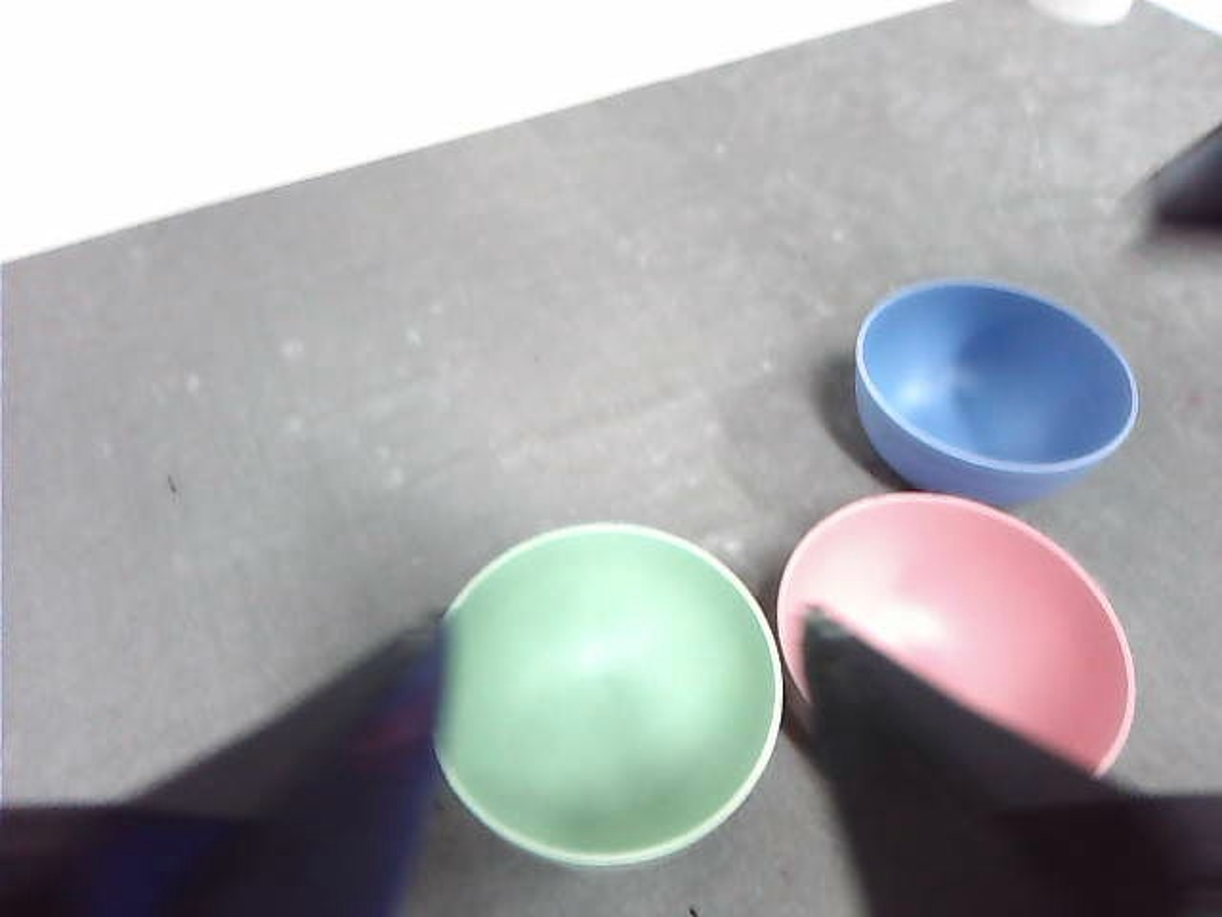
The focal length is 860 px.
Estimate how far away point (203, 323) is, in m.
0.633
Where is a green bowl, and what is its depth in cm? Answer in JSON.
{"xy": [613, 705], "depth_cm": 43.7}
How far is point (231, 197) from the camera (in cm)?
73.8
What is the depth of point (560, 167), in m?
0.766
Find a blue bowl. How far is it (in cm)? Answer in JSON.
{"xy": [995, 396], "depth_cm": 54.7}
